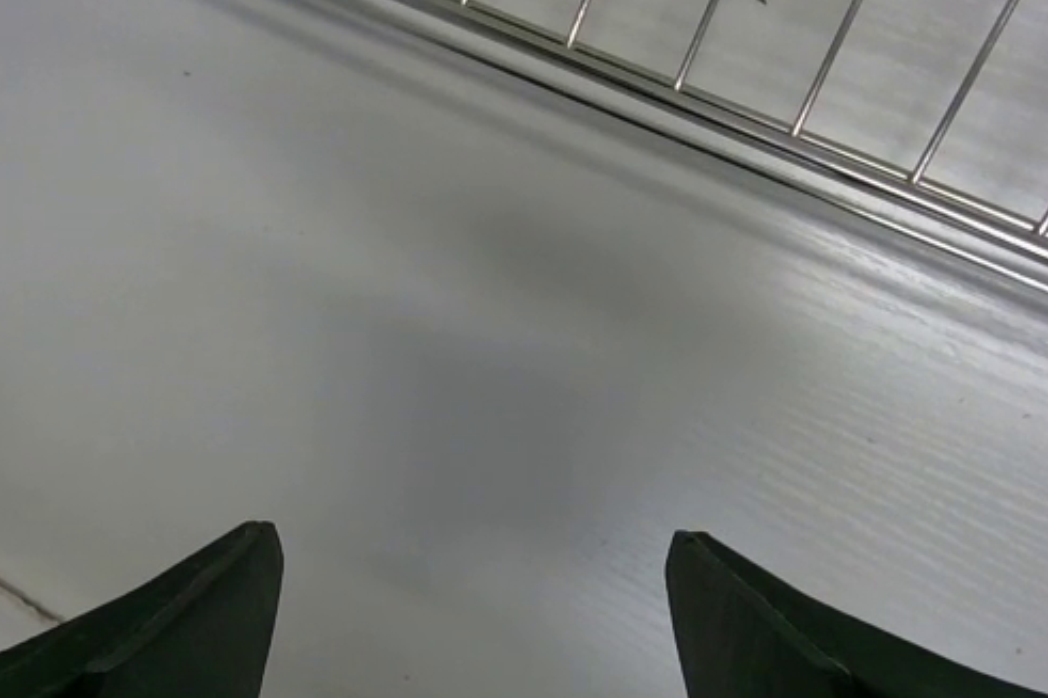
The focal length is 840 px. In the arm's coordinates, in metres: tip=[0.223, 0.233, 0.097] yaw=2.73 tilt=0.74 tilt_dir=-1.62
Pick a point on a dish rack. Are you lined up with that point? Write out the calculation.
Dish rack: pixel (532, 1)
Going straight down, the gripper lands at: (586, 438)
Gap right in the image ≈ -0.016 m
Gap up in the image ≈ 0.124 m
Image right, in the arm's axes = (cos(yaw), sin(yaw)) = (cos(2.73), sin(2.73)) = (-0.916, 0.400)
Image up, in the arm's axes = (-sin(yaw), cos(yaw)) = (-0.400, -0.916)
Move = gap right × image right + gap up × image up = -0.016 × (-0.916, 0.400) + 0.124 × (-0.400, -0.916) = (-0.035, -0.120) m
Goal = tip + move = (0.223, 0.233) + (-0.035, -0.120) = (0.188, 0.113) m
Distance to move = √((-0.035)² + (-0.120)²) = 0.125 m
Lined up (within 0.02 m)? 0.125 ≥ 0.02, so no
